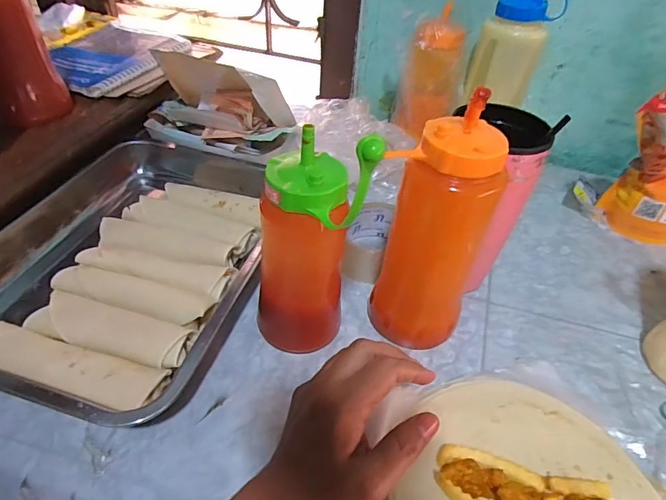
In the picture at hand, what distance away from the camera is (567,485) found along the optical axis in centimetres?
30.9

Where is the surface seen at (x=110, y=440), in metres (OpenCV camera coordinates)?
(-0.169, 0.145, 0.334)

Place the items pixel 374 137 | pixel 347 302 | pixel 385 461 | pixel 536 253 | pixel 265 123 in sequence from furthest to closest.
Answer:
pixel 265 123 > pixel 536 253 > pixel 347 302 > pixel 385 461 > pixel 374 137

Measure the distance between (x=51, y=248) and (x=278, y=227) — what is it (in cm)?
30.2

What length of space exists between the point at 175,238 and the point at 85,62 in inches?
13.33

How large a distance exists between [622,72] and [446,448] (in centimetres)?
56.6

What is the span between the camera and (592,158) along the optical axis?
27.22 inches

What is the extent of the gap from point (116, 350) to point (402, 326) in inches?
9.72

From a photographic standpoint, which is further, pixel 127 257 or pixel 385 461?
pixel 127 257

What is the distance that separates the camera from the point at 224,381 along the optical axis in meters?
0.379

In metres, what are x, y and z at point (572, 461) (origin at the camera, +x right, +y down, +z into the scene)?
(0.182, 0.160, 0.335)

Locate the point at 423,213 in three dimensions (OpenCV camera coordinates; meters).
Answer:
(0.068, -0.028, 0.334)

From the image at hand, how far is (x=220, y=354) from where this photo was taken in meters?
0.400

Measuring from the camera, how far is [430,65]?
1.936ft

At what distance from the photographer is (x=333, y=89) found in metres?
0.732

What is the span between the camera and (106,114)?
0.532m

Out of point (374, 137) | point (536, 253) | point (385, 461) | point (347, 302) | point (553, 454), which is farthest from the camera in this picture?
point (536, 253)

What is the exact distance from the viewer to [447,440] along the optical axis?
34.1cm

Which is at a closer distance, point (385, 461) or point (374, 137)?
point (374, 137)

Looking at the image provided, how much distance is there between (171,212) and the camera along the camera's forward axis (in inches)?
19.23

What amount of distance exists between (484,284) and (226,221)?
0.293 metres

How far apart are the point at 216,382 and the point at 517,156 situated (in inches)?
12.32

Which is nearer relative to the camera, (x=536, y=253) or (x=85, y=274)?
(x=85, y=274)
